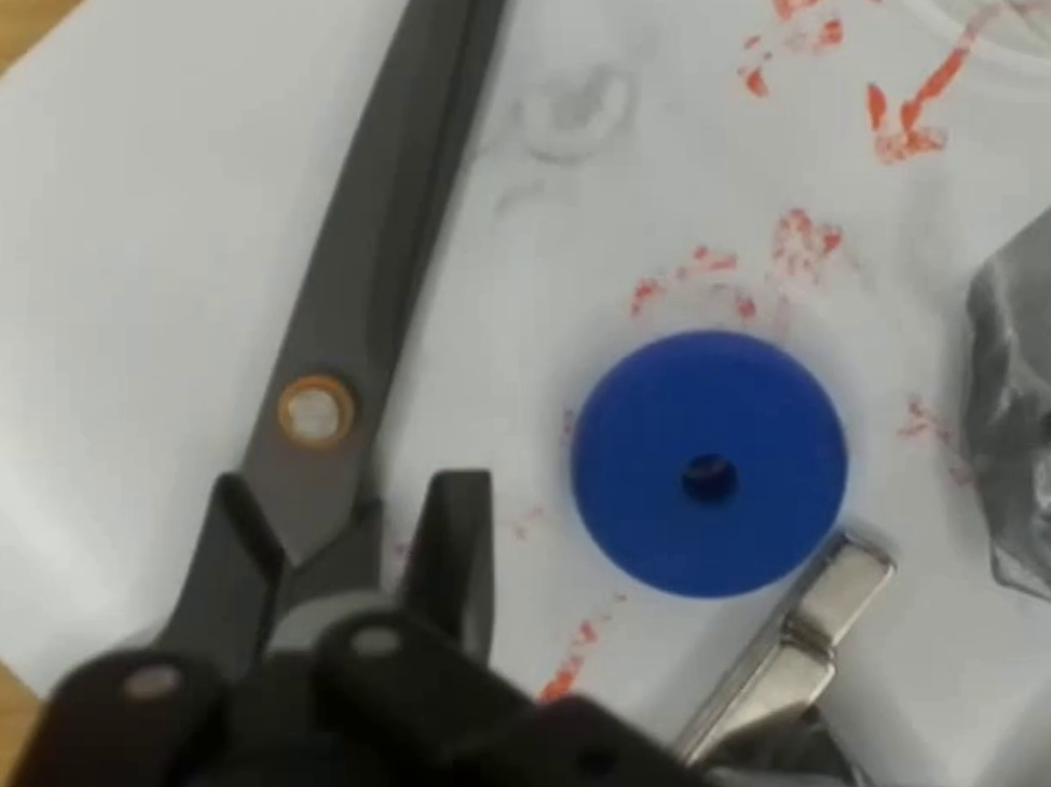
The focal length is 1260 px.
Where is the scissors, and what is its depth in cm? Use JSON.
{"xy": [290, 543], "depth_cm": 17.5}
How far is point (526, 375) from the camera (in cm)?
17.6
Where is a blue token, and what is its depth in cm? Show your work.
Pixel: (707, 461)
Endpoints: (570, 465), (846, 465)
Span in pixels = 846 - 570 = 276 px
Physical span: about 3.7 cm
Distance = focal length * physical span / span in pixels = 1260 * 3.7 / 276 = 16.9 cm
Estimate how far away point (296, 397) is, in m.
0.170
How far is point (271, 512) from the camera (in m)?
0.174
